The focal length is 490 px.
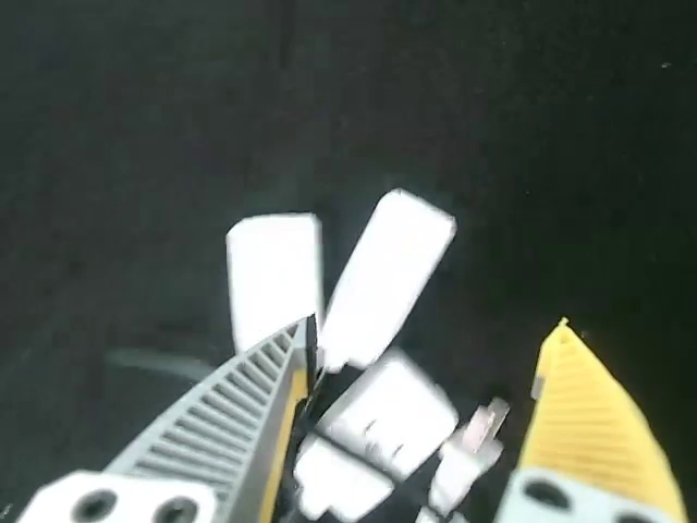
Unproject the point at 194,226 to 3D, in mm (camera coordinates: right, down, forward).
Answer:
(-48, -10, 165)

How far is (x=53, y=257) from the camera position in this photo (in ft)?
0.545

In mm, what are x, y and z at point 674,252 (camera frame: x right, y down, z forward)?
(114, -1, 168)

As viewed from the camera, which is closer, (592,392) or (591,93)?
(592,392)

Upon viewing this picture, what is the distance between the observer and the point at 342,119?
0.531ft

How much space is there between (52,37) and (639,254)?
0.205 metres

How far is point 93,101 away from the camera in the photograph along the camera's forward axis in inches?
6.32

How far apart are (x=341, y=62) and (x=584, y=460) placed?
0.423ft

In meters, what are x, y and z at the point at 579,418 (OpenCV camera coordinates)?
(0.046, 0.031, 0.094)

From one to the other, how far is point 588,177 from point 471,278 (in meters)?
0.051

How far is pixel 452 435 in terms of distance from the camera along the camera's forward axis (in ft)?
0.528

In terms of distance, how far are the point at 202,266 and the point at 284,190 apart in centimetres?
3.8

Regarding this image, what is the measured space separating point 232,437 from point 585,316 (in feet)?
0.433

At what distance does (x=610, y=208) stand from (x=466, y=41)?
73 millimetres

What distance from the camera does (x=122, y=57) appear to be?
6.26 inches

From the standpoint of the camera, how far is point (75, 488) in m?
0.072

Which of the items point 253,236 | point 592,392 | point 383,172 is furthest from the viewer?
point 383,172

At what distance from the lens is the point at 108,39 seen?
158 millimetres

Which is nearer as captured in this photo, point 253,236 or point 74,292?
point 253,236

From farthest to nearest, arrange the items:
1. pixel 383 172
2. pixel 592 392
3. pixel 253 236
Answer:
pixel 383 172 → pixel 253 236 → pixel 592 392

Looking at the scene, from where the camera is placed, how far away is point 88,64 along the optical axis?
0.159 metres

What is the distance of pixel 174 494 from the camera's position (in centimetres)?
7.2

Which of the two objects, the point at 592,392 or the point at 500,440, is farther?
the point at 500,440
